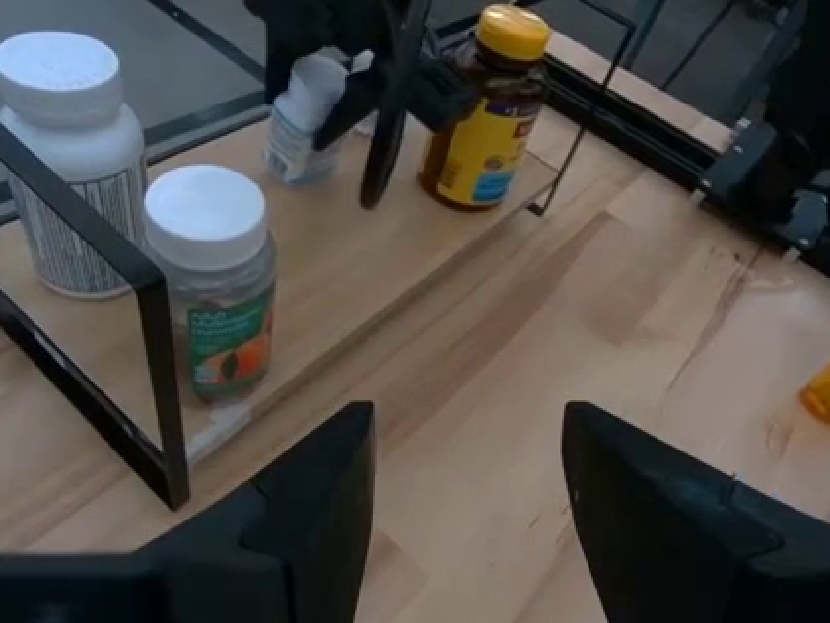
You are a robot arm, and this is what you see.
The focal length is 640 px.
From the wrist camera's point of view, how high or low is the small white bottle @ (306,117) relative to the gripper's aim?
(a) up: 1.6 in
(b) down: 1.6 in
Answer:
a
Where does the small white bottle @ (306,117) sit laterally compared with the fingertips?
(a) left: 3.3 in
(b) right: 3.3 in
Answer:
a
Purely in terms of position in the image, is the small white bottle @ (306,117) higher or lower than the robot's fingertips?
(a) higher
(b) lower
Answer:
a
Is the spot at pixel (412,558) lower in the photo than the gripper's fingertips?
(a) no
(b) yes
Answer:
b
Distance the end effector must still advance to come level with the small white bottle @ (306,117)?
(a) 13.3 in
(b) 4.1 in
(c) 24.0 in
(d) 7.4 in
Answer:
a
